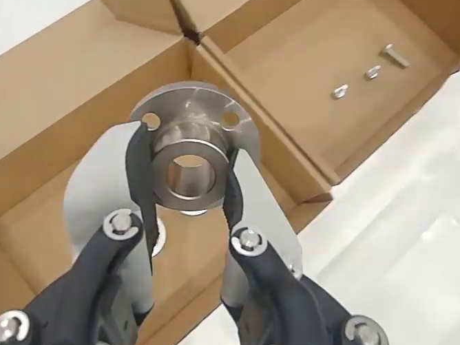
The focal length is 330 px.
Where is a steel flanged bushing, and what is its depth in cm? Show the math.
Position in the image: (197, 125)
Edge pixels: (181, 82), (219, 204)
Span in pixels = sqrt((219 - 181)^2 + (204 - 82)^2) = 128 px
Actual span: about 5.1 cm
Depth = focal length * actual span / span in pixels = 330 * 5.1 / 128 = 13.1 cm
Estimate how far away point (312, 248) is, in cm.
36.9
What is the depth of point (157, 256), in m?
0.35
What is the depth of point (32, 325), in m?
0.07
